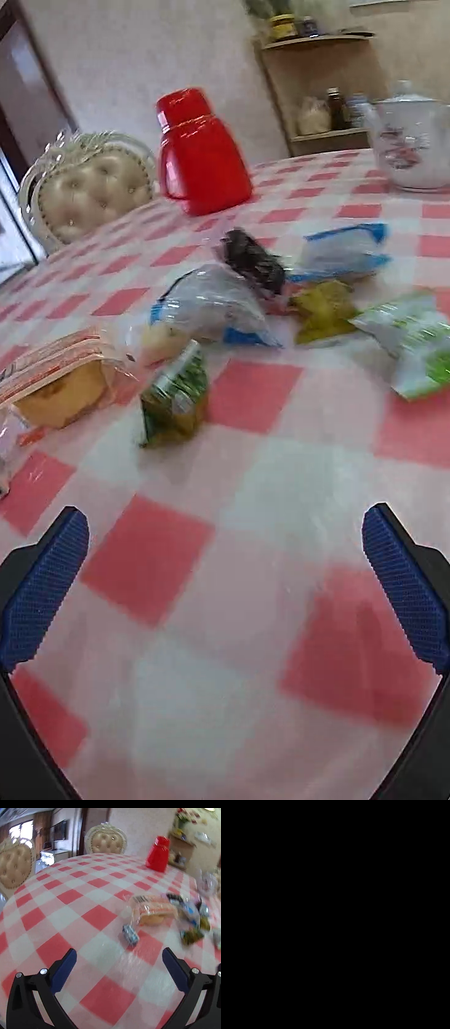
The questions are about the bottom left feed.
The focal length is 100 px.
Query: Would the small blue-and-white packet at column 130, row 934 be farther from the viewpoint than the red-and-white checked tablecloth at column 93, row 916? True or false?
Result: false
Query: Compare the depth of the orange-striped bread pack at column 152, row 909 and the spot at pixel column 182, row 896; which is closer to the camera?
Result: orange-striped bread pack at column 152, row 909
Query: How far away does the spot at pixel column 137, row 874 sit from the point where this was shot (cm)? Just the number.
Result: 44.1
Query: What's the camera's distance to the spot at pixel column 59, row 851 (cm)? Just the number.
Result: 234.7
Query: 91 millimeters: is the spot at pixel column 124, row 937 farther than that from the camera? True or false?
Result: true
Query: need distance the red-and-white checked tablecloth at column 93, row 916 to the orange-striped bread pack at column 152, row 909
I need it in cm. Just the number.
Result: 11.9
